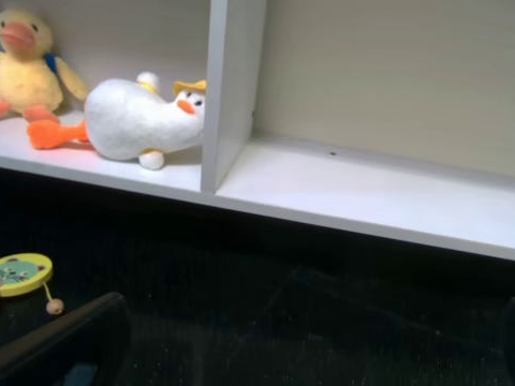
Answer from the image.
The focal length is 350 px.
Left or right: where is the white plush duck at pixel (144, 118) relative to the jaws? left
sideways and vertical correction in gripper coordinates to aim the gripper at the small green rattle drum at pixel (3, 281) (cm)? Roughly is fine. 24cm to the left / 12cm down
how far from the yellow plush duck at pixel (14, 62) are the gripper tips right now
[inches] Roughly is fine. around 17in
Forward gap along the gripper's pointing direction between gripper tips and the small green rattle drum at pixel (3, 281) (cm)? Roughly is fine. around 14cm
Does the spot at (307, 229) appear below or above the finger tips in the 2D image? above
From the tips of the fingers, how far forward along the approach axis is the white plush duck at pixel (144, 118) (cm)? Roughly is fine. around 23cm
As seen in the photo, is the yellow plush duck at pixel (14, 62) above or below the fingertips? above
